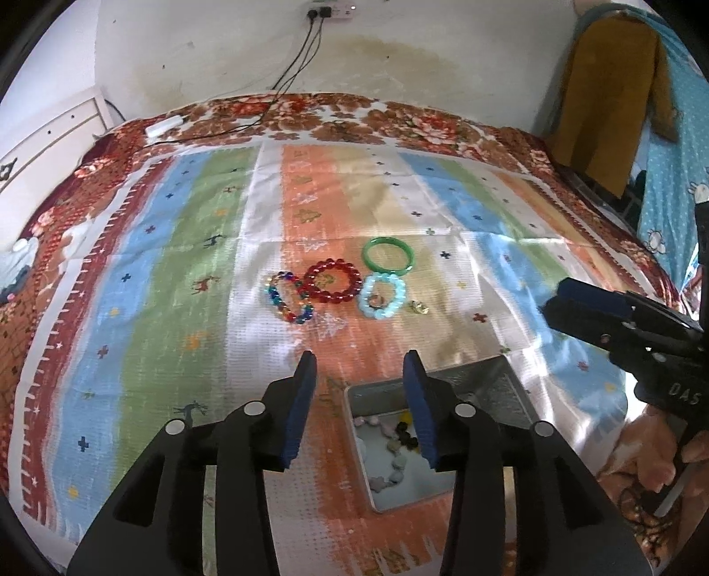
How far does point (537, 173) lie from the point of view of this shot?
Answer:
88.1 centimeters.
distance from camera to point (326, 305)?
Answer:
30.1 centimeters.
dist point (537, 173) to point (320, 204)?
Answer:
98.9 centimeters.
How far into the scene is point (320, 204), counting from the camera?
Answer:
43.8 centimeters.
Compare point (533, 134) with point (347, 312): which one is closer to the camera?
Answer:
Point (347, 312).
